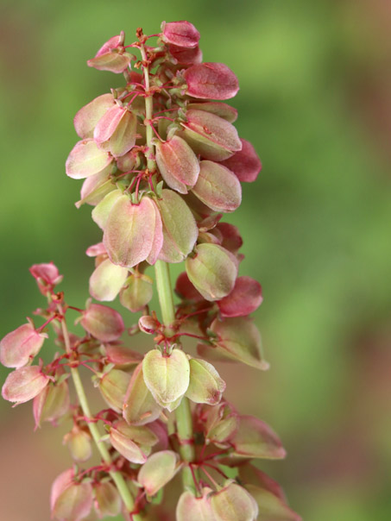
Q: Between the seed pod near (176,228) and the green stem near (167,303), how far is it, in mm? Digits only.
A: 18
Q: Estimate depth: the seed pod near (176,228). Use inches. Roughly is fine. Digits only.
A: 7
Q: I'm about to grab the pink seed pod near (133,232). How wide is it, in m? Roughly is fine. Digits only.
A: 0.01
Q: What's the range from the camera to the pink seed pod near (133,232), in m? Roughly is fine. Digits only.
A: 0.18
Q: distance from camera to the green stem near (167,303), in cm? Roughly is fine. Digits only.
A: 19
